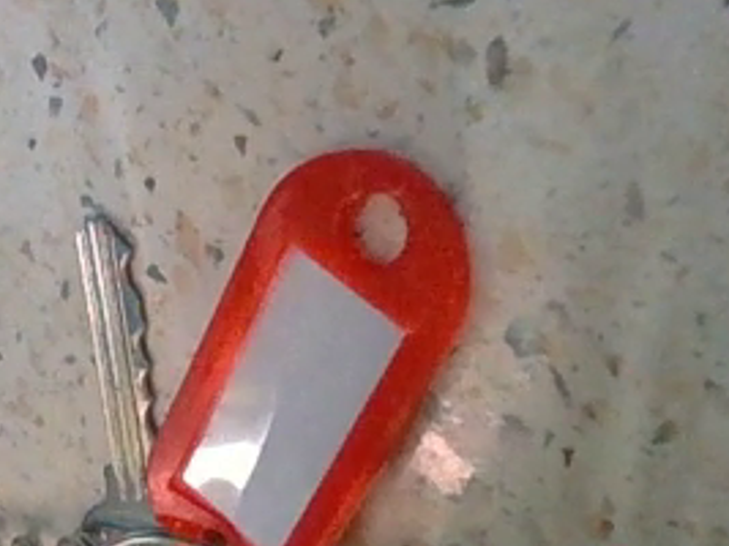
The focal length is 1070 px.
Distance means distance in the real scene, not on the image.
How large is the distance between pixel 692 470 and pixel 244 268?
0.044 meters

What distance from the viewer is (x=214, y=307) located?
10.8 centimetres

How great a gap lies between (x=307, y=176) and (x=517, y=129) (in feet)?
0.067

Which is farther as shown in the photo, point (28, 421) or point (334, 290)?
point (28, 421)

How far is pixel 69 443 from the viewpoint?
0.410 feet

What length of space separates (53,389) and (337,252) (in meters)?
0.048

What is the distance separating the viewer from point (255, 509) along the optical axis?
0.345 feet

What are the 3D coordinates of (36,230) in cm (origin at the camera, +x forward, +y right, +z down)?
(12.1, -3.8, -0.5)

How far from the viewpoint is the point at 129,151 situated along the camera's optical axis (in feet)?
0.361

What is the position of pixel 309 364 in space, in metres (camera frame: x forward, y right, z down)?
(0.099, -0.005, 0.009)

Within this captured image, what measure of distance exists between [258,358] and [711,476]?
0.138 ft

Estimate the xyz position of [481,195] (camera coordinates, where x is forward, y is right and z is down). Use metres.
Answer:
(0.089, 0.009, -0.006)

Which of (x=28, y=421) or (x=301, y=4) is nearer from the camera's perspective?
(x=301, y=4)

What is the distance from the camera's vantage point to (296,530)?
10.3cm

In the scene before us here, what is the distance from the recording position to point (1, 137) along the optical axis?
12.1 centimetres

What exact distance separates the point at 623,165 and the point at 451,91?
0.051ft

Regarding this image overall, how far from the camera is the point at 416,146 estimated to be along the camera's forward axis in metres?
0.092

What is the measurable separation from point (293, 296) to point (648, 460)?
34mm

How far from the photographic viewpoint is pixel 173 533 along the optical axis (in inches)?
4.45

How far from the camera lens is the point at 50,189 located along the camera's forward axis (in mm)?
118
